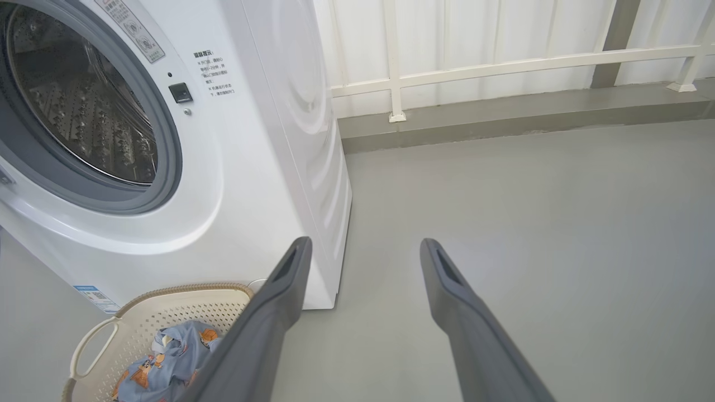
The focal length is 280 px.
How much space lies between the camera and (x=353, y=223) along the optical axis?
79.0 centimetres

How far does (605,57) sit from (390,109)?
785 millimetres

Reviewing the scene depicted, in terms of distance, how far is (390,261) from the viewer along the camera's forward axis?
658 millimetres

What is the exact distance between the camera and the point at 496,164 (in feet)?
2.984

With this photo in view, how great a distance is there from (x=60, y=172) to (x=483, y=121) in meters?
1.158

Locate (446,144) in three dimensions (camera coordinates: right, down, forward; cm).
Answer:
(34.8, -21.3, 108.6)

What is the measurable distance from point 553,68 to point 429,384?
1.142 metres

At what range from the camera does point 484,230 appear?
2.233ft

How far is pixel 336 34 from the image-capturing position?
3.327ft

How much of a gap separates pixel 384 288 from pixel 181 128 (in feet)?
1.536

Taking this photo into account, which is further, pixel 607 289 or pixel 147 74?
pixel 607 289

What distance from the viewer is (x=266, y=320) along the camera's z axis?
0.237 ft

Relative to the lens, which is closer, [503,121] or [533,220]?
[533,220]

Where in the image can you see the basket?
[167,307]

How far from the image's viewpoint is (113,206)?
45.0 cm

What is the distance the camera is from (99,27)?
0.294 m

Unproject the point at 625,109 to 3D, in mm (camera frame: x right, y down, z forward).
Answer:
(932, -314, 931)

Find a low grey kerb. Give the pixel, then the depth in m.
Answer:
(503,119), 1.023 m

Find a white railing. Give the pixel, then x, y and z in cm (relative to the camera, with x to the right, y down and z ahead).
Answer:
[503,61], at (55.1, -52.2, 103.8)

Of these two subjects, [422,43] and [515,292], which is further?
[422,43]
